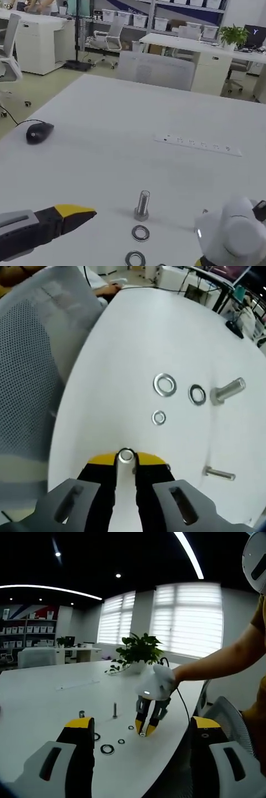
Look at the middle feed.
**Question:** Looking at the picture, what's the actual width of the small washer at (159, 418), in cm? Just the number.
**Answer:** 1.9

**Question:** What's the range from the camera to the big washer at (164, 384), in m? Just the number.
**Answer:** 0.162

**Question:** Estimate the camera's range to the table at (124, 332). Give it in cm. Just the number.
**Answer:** 19.1

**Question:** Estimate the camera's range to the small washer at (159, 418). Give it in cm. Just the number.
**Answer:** 14.9

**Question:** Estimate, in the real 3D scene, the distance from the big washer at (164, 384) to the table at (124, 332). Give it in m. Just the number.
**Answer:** 0.121

